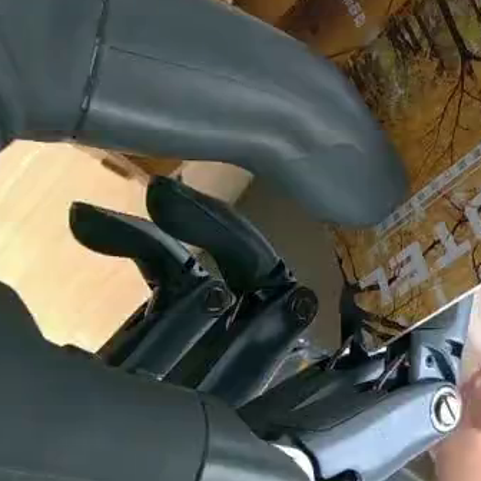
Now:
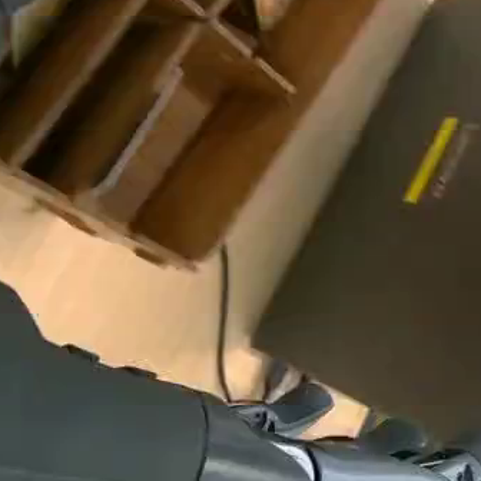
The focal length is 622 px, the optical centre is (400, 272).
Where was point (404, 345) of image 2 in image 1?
[332, 283]
